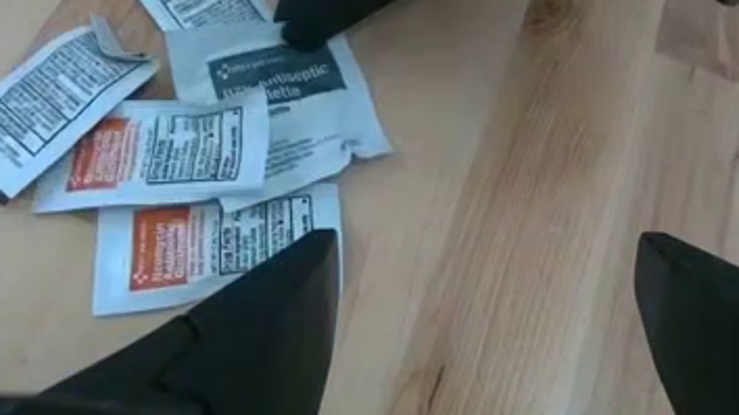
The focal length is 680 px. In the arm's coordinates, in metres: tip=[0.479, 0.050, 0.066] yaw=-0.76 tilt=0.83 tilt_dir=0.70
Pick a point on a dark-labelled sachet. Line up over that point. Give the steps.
Dark-labelled sachet: at (278, 88)
Spot straight below the gripper: (429, 339)
Error right in the picture ≈ -0.044 m
Error up in the picture ≈ 0.068 m
Picture right, in the arm's axes = (cos(yaw), sin(yaw)) = (cos(-0.76), sin(-0.76)) = (0.725, -0.689)
Picture up, in the arm's axes = (-sin(yaw), cos(yaw)) = (0.689, 0.725)
Move = error right × picture right + error up × picture up = -0.044 × (0.725, -0.689) + 0.068 × (0.689, 0.725) = (0.015, 0.080) m
Target = tip + move = (0.479, 0.050) + (0.015, 0.080) = (0.494, 0.130) m
Length of the move = √(0.015² + 0.080²) = 0.081 m
Already lined up (within 0.02 m)? 0.081 ≥ 0.02, so no
